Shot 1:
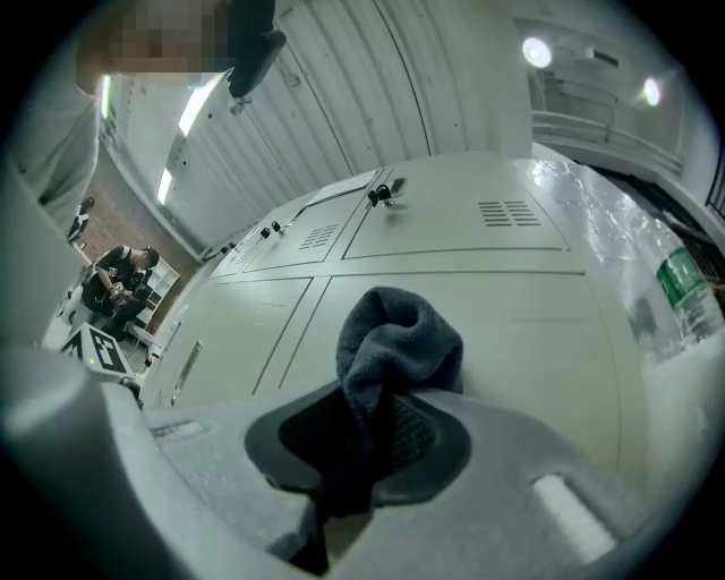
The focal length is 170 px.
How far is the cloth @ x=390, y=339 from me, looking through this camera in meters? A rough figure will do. Roughly 0.08 meters from the viewpoint.
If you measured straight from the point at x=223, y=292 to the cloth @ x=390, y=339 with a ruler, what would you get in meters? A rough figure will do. Straight line: 0.43 meters.
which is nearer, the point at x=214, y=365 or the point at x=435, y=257 The point at x=435, y=257, by the look of it.
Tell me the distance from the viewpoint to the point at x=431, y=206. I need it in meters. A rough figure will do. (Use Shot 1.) The depth is 0.23 meters.
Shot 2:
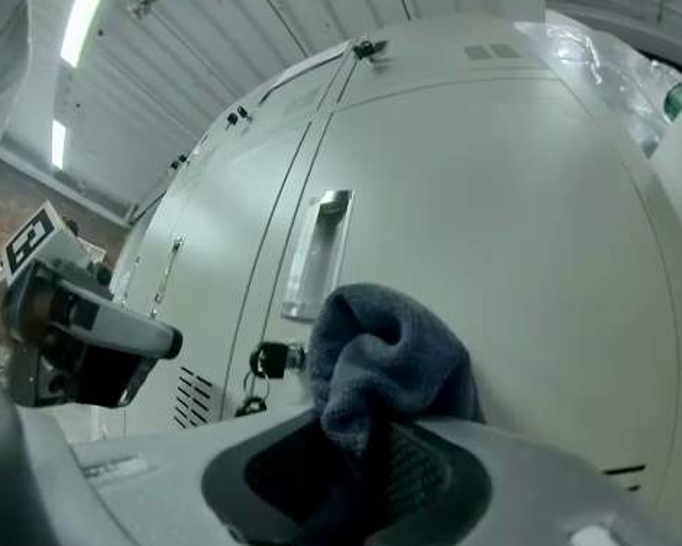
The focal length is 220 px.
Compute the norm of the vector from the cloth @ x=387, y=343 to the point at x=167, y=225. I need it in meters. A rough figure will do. Close to 0.54 meters.
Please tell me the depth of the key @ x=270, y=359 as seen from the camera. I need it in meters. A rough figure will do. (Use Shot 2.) The depth is 0.11 meters.
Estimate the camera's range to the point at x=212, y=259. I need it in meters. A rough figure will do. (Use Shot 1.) 3.40 meters from the camera.
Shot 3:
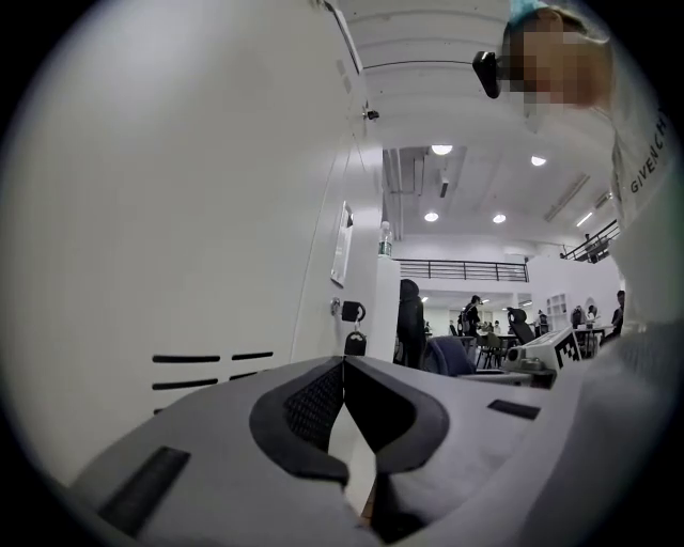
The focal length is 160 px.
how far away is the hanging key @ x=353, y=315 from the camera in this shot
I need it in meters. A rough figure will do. 0.17 meters, roughly.
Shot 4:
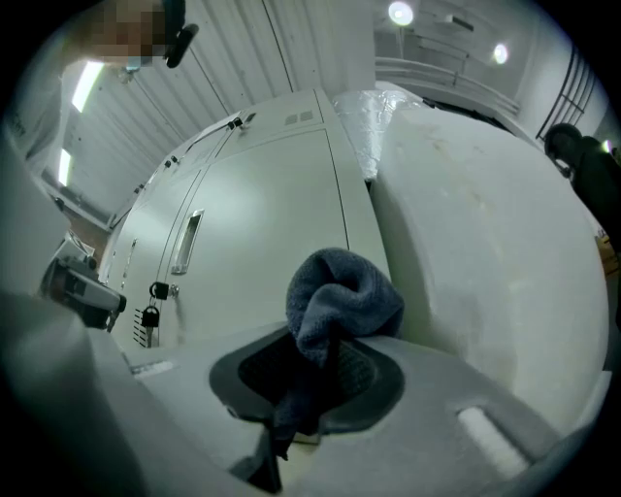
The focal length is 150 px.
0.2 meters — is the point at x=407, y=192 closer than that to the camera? yes
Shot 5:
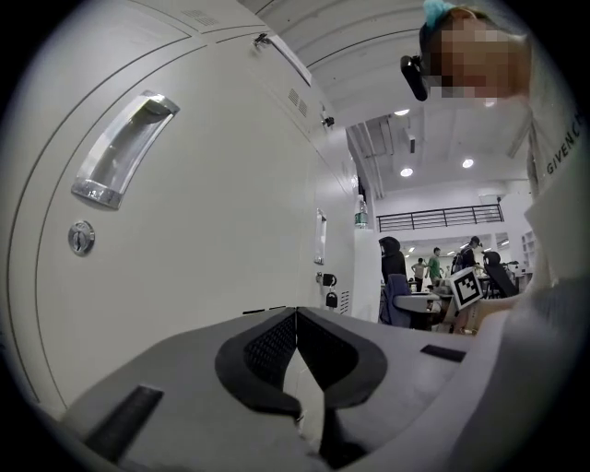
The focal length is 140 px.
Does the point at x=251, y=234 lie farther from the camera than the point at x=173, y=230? yes
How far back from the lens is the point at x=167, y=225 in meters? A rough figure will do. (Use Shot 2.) 0.41 meters, roughly.
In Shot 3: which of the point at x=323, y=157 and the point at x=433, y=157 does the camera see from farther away That would be the point at x=433, y=157.
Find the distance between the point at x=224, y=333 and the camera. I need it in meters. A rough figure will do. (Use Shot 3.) Approximately 0.06 meters.
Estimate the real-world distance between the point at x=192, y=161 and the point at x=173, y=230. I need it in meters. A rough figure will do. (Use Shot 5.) approx 0.06 meters
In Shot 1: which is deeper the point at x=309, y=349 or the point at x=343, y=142 the point at x=343, y=142
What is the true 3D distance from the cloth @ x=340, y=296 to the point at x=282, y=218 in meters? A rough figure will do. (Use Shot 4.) Somewhere around 0.11 meters.
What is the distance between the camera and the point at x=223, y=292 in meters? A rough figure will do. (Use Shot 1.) Looks like 0.34 meters.
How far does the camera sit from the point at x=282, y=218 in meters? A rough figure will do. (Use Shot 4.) It's 0.16 meters away.
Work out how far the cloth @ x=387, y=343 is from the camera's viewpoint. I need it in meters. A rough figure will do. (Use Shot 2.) 0.08 meters from the camera.
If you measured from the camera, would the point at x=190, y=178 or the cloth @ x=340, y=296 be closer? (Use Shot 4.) The closer one is the cloth @ x=340, y=296.
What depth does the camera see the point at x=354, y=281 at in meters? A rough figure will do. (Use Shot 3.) Around 0.25 meters.
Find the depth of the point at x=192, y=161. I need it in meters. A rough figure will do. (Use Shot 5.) Roughly 0.10 meters.
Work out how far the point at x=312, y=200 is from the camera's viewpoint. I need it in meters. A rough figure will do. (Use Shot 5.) Approximately 0.26 meters.
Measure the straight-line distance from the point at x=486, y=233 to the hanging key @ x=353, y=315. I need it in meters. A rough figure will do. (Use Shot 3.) It's about 7.37 meters.
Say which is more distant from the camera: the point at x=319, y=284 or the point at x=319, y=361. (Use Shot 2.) The point at x=319, y=284 is deeper.
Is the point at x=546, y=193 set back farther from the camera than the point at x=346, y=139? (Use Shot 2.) no
